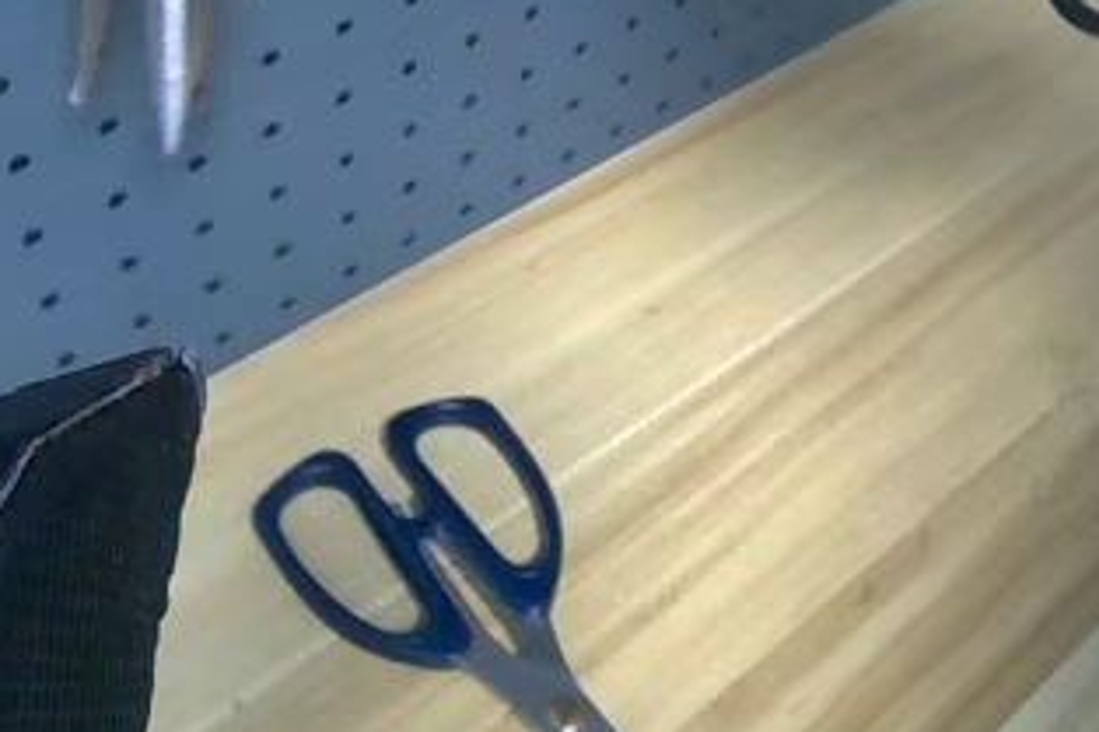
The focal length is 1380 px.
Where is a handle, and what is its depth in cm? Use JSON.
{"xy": [516, 583], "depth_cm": 38.5}
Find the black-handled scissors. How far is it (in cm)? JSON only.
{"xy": [530, 670], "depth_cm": 36.7}
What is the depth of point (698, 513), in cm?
41.0
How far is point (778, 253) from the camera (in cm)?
48.6
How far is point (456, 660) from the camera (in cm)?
36.8
